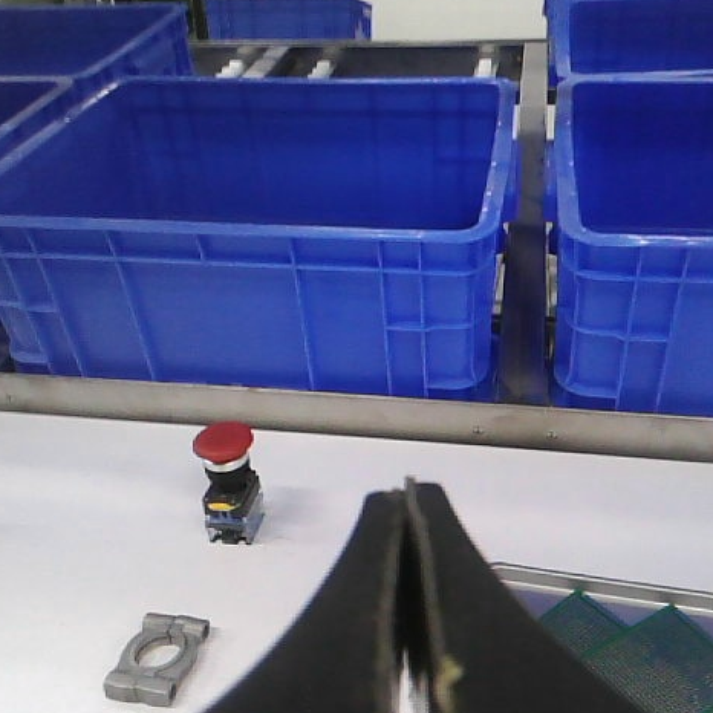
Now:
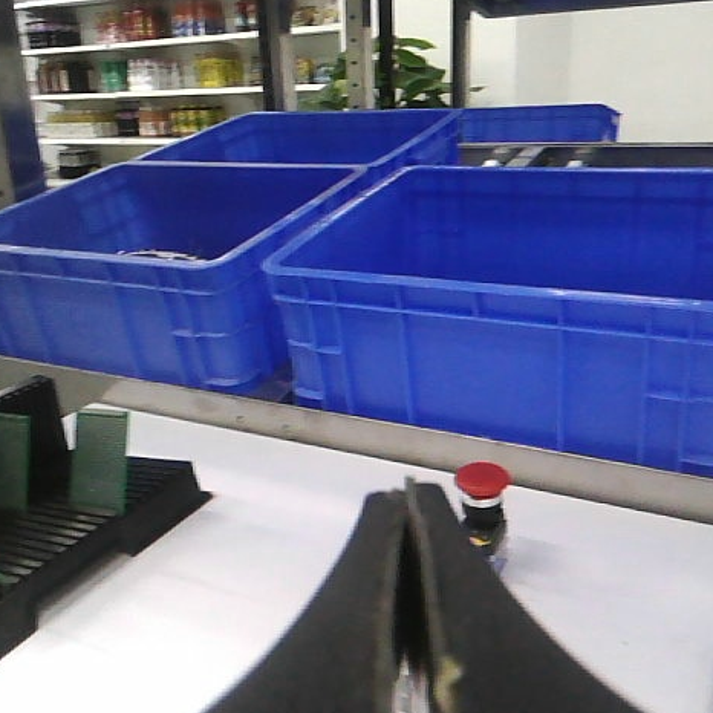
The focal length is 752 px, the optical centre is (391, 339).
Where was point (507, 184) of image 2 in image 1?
[237, 98]
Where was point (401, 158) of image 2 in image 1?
[118, 66]
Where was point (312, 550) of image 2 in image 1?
[43, 543]
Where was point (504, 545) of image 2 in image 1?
[259, 501]
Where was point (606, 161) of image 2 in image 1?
[354, 64]
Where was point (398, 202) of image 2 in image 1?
[117, 122]
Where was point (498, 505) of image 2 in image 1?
[245, 465]
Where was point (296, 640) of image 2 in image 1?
on the gripper
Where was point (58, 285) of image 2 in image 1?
out of view
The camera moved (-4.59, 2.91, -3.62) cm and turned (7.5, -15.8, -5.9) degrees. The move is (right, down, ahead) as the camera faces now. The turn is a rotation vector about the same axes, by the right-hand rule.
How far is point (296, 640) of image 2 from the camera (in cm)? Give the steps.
Same point in image 1: it moves with the camera, so can't triangulate
Depth by eye ≈ 7.5 cm
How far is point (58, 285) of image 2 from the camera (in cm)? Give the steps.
Same point in image 1: out of view, so can't triangulate
Depth by eye ≈ 81.2 cm
